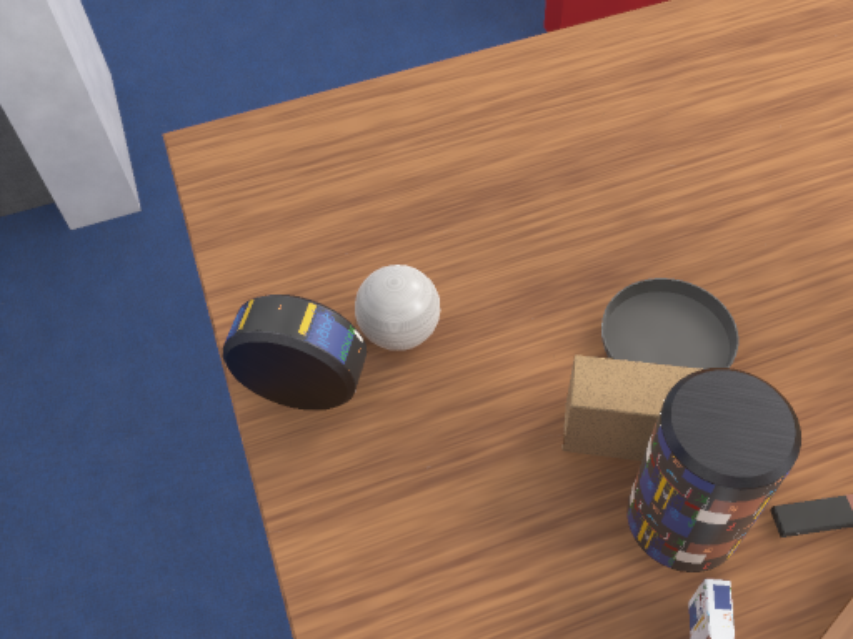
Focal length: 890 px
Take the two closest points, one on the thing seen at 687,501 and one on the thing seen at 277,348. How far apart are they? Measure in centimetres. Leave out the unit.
17
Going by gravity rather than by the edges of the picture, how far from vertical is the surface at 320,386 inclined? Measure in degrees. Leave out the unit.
0
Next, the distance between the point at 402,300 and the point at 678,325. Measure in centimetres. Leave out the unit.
19
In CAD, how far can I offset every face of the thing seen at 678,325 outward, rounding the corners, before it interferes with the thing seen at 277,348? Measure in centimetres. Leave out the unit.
16
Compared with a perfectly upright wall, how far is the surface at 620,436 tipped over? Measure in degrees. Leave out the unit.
0
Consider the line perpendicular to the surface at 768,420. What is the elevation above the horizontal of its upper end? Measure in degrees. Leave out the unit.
90
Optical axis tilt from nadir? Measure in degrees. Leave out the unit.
35
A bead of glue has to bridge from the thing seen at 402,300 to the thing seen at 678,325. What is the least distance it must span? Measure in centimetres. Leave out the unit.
11
